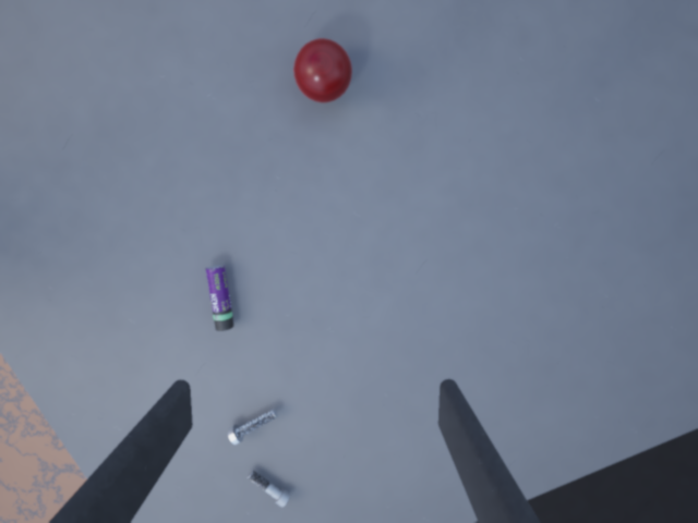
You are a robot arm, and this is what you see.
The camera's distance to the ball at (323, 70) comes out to 25.6 centimetres.
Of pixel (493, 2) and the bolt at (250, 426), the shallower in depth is pixel (493, 2).
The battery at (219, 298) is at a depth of 30.8 centimetres.
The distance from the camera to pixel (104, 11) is 28.2 centimetres.
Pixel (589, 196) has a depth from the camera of 31.5 centimetres.
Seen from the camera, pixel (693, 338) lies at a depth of 34.0 centimetres.
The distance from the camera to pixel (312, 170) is 30.6 centimetres.
